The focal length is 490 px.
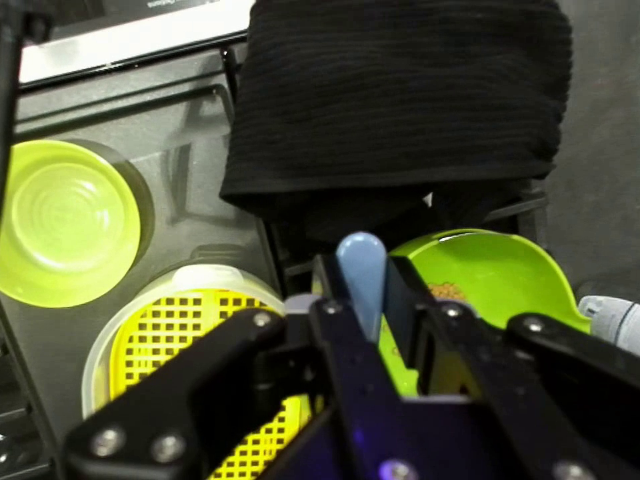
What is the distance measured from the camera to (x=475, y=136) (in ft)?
0.957

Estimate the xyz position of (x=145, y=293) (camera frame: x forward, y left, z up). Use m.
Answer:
(0.337, 0.123, -0.038)

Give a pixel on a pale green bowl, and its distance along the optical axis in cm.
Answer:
(62, 224), 37.5 cm

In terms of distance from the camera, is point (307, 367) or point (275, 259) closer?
point (307, 367)

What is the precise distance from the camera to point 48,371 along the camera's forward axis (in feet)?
1.322

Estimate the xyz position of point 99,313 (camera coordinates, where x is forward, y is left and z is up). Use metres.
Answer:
(0.402, 0.187, -0.062)

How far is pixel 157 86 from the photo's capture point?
0.367 metres

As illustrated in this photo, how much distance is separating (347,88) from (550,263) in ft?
0.634

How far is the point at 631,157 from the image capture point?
584 mm

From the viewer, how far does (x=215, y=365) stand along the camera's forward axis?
100mm

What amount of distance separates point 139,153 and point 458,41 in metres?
0.245

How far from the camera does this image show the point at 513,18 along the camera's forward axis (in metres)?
0.294

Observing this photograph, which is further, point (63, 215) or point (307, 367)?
point (63, 215)

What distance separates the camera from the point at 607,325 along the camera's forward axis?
56.4 centimetres

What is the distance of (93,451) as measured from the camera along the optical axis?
0.076 metres

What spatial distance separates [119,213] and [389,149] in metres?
0.221

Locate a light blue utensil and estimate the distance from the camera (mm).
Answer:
[361, 259], 166 mm

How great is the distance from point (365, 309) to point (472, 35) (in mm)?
209

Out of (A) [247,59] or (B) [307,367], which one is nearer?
(B) [307,367]

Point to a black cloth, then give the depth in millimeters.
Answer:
(398, 100), 295 millimeters
